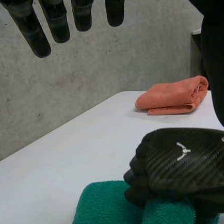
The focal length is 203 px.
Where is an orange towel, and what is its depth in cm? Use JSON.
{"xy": [173, 95], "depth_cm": 61.8}
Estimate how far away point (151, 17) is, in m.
1.226
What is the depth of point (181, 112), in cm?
61.5
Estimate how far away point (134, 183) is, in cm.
23.0
